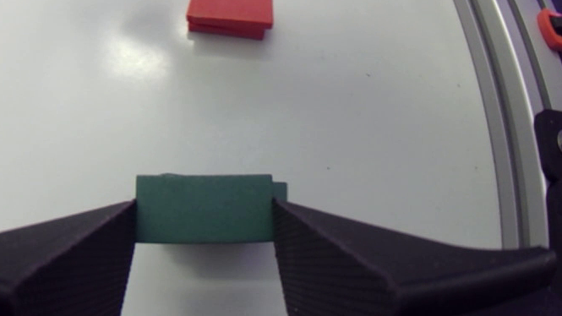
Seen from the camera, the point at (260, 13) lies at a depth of 0.19 metres.
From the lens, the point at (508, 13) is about 0.20 metres away.
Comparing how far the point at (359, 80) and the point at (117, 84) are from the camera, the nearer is the point at (117, 84).
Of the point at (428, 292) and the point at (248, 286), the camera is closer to the point at (428, 292).
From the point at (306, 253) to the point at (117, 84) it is 0.13 metres.
